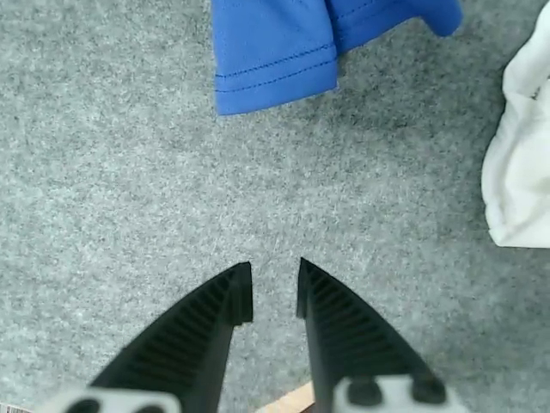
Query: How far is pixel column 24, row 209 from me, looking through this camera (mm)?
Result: Approximately 208 mm.
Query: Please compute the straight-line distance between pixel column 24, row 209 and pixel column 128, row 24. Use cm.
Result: About 11 cm.
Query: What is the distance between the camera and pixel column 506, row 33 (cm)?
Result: Close to 18 cm.
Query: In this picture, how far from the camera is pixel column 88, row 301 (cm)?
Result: The camera is 23 cm from pixel column 88, row 301.
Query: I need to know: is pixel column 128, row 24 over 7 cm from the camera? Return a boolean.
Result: true
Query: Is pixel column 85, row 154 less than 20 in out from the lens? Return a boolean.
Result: true
